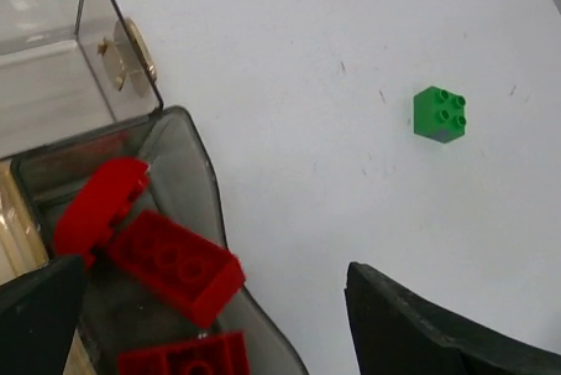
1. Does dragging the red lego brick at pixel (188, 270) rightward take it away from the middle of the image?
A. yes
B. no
B
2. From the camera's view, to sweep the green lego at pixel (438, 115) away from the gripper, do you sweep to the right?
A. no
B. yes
B
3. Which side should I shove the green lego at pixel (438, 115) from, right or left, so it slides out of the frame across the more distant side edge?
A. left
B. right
B
